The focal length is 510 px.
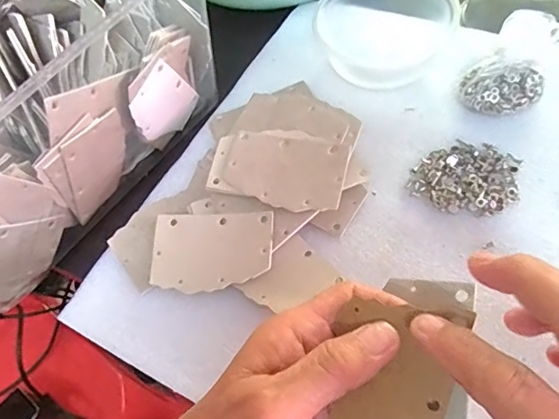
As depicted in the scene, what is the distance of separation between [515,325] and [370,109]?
0.233m

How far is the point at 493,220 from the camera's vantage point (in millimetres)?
340

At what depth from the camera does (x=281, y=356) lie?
214 millimetres

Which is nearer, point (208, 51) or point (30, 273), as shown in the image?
point (30, 273)

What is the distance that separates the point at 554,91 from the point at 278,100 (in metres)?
0.213

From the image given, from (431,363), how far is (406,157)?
0.635ft

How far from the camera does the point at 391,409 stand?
0.223 meters

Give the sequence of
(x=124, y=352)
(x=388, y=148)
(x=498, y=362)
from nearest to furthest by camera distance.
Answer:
(x=498, y=362)
(x=124, y=352)
(x=388, y=148)

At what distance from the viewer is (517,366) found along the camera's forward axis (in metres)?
0.172

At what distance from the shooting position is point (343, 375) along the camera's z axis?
0.204 meters

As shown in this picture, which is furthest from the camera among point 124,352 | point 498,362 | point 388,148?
point 388,148

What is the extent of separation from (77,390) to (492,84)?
616 mm

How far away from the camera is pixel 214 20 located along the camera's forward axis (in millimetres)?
504

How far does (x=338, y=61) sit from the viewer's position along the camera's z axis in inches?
17.19

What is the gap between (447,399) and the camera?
0.701 feet

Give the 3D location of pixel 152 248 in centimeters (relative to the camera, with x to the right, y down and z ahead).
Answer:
(-8.9, 2.8, 35.7)

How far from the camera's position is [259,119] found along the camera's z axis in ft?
1.274

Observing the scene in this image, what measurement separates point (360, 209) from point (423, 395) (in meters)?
0.165

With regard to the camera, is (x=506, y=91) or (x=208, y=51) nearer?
(x=506, y=91)

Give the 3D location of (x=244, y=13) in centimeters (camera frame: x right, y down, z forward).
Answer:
(-3.6, -19.8, 51.1)

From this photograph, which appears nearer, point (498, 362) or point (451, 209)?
point (498, 362)

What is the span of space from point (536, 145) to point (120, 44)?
0.329m

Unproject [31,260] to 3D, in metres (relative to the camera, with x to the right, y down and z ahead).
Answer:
(-0.178, 0.037, 0.362)
